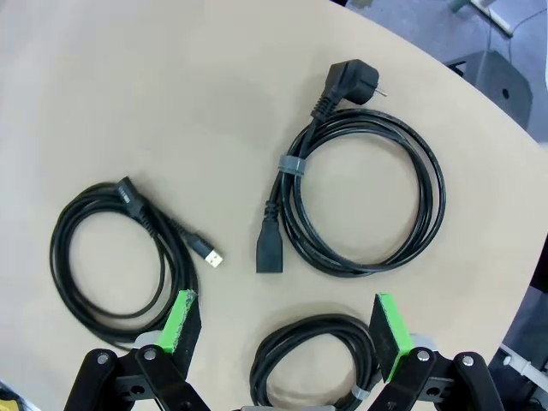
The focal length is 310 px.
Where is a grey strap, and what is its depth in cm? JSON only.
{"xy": [289, 164], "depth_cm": 24.7}
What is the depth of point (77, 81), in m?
0.25
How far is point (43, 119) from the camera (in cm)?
24.9
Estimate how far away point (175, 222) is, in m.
0.26
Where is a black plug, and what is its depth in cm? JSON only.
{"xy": [353, 80], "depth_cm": 23.3}
